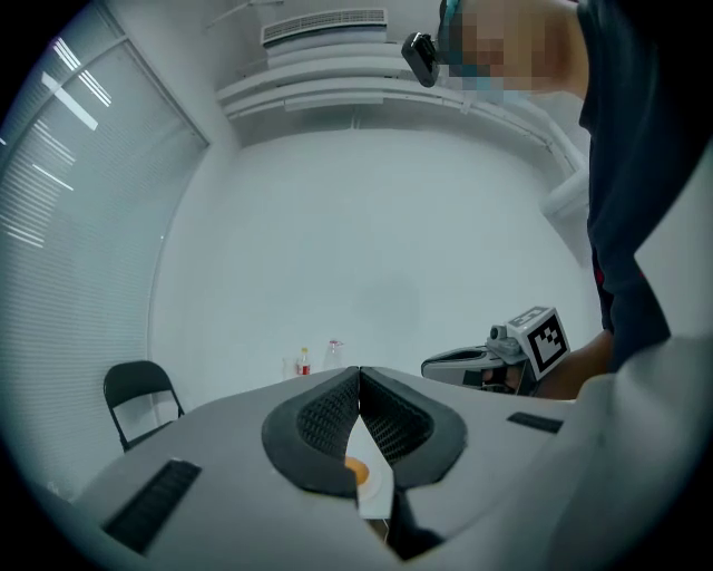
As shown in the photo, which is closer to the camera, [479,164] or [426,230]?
[426,230]

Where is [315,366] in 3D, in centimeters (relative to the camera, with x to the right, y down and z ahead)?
(-21.3, 42.1, 79.9)

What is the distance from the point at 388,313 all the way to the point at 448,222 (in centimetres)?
68.3

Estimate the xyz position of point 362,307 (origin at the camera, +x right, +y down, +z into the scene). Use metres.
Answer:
(0.026, 0.118, 0.858)

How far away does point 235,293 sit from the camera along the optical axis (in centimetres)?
90.4

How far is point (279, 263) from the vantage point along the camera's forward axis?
0.930 metres

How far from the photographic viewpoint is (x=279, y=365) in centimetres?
80.4

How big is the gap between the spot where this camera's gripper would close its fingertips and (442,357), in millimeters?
179

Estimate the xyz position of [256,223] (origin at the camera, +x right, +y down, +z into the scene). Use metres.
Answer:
(-0.680, -0.411, 1.002)

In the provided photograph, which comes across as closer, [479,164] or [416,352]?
[416,352]

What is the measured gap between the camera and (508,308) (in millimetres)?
822

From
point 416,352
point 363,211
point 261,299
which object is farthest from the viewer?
point 363,211

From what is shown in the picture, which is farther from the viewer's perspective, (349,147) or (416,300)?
(349,147)

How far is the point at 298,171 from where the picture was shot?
1083 mm

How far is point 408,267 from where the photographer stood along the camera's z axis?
89.1 centimetres

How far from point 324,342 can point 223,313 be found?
2.236 ft

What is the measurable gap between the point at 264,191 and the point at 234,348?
1098 millimetres

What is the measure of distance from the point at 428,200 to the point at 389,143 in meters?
0.635

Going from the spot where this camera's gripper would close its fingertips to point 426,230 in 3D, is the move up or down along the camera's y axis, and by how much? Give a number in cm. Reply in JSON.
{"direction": "up", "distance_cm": 37.5}

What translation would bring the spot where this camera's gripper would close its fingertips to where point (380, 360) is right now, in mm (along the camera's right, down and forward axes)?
(108, 333, 690)

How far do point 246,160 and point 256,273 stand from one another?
1193 mm

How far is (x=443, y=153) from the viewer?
3.524 ft

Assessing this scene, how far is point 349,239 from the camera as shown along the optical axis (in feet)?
3.081

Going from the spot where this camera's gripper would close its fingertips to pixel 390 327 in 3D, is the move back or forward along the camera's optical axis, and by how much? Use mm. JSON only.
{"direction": "forward", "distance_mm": 722}

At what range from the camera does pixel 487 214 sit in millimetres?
949

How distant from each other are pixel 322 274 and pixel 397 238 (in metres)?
0.469

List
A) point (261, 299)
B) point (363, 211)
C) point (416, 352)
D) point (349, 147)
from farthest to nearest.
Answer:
point (349, 147) > point (363, 211) > point (261, 299) > point (416, 352)
